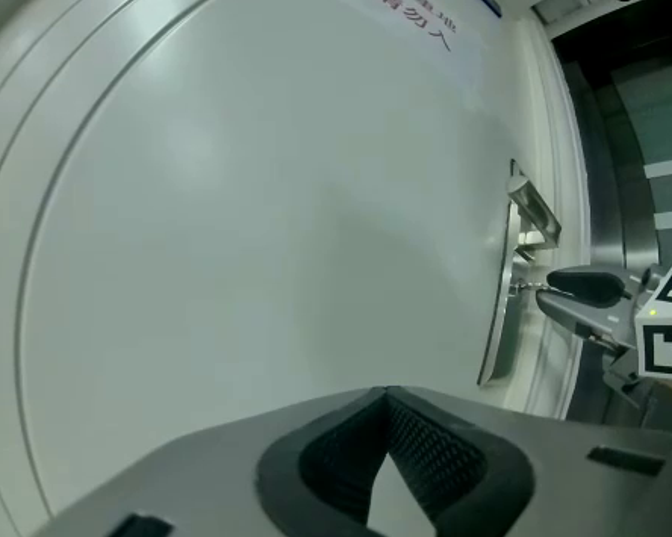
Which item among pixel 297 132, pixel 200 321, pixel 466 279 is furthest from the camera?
pixel 466 279

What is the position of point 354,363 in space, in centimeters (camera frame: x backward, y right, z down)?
(-17.4, 1.3, 7.6)

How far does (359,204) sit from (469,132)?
20.2 centimetres

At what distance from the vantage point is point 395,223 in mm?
193

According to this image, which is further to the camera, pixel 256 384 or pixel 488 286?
pixel 488 286

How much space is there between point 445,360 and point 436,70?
1.177 ft

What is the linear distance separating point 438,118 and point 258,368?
0.30 metres

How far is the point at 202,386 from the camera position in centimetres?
13.8

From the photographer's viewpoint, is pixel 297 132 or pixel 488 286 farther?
pixel 488 286

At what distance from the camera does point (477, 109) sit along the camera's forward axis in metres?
0.25

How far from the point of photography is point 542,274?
0.822ft

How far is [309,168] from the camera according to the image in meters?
0.17

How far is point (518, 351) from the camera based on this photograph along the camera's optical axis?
24.1 cm

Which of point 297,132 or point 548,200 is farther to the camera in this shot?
point 548,200

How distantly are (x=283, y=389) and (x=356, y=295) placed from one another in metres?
0.09

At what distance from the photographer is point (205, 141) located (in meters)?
0.15

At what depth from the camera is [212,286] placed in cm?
14.6

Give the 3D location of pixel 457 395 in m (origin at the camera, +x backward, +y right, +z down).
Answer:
(-0.209, 0.131, 0.144)

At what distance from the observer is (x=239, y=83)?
0.15m

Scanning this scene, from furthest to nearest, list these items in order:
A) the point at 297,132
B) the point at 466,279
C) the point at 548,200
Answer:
the point at 548,200 > the point at 466,279 > the point at 297,132

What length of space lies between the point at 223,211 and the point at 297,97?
0.364 ft

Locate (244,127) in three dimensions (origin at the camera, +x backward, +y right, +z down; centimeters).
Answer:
(-15.5, -7.1, -10.3)

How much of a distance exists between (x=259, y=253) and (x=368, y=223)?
0.09m
